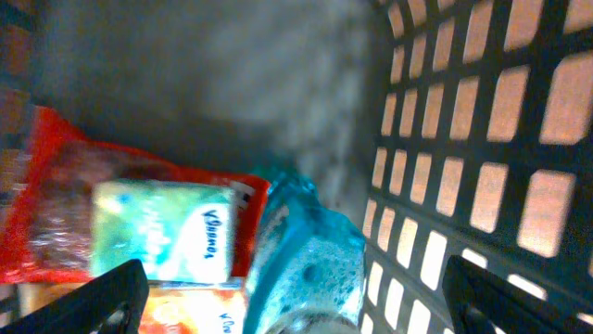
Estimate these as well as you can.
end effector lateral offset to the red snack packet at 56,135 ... left: 14.5 cm
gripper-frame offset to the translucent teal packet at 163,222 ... left: 7.1 cm, down: 2.4 cm, forward: 6.0 cm
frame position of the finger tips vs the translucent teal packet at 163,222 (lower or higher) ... lower
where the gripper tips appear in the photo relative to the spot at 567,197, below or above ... below
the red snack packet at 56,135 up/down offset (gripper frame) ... up: 1.0 cm
